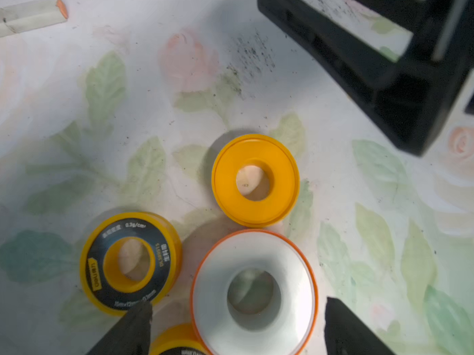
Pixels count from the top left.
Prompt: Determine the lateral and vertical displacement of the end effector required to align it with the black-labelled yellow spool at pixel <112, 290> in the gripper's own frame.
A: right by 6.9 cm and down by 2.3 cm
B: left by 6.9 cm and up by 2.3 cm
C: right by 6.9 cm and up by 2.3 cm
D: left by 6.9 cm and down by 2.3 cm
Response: D: left by 6.9 cm and down by 2.3 cm

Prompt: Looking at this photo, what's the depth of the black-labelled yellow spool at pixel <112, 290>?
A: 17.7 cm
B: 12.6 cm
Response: B: 12.6 cm

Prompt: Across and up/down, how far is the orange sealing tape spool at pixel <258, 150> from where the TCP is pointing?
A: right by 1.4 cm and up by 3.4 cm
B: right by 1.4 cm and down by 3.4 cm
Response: A: right by 1.4 cm and up by 3.4 cm

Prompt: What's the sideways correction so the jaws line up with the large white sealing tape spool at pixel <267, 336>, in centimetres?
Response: Right by 1.6 cm.

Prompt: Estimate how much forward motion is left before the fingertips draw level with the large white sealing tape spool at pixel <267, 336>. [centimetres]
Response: 0.9 cm.

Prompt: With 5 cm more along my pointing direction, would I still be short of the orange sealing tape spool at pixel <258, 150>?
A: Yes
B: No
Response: A: Yes

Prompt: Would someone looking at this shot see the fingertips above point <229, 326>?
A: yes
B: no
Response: A: yes

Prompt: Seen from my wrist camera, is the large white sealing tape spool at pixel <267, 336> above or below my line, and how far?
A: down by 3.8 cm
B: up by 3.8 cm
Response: A: down by 3.8 cm

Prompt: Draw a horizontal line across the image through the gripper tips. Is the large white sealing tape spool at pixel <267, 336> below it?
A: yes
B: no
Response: A: yes

